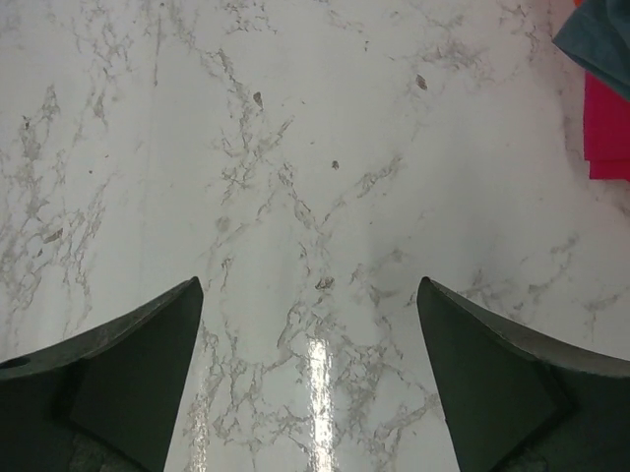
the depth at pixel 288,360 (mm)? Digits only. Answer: 251
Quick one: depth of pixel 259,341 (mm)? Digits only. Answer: 262
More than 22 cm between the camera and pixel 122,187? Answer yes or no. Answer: yes
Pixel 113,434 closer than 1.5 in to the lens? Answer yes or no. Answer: no
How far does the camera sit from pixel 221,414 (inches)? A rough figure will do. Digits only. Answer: 10
